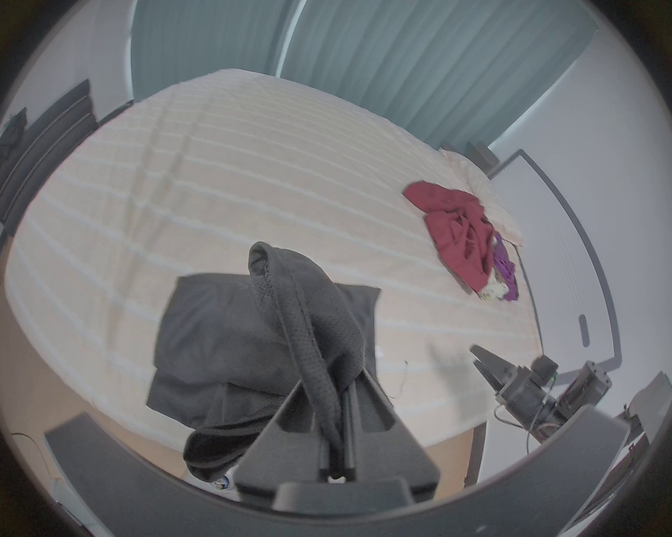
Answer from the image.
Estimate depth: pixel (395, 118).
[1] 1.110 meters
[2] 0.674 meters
1
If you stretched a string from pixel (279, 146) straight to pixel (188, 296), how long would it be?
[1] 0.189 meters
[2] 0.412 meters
2
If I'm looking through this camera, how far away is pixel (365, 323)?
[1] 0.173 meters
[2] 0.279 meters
2
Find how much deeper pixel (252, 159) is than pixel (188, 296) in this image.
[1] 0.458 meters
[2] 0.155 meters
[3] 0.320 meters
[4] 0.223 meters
2
